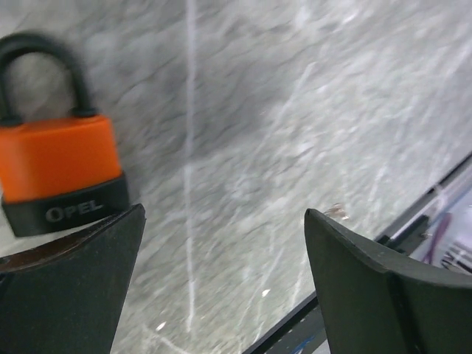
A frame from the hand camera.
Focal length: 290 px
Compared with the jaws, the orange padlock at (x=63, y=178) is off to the left.
